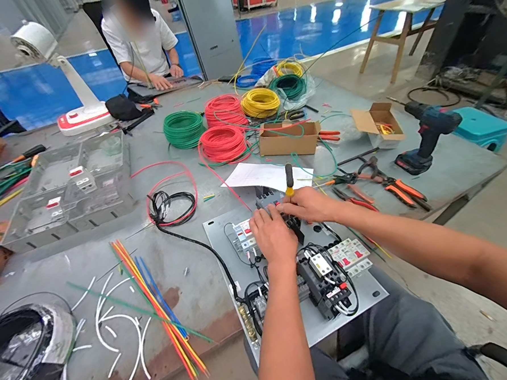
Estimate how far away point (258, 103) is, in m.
1.04
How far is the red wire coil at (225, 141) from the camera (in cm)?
90.4
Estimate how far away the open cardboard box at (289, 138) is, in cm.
87.0
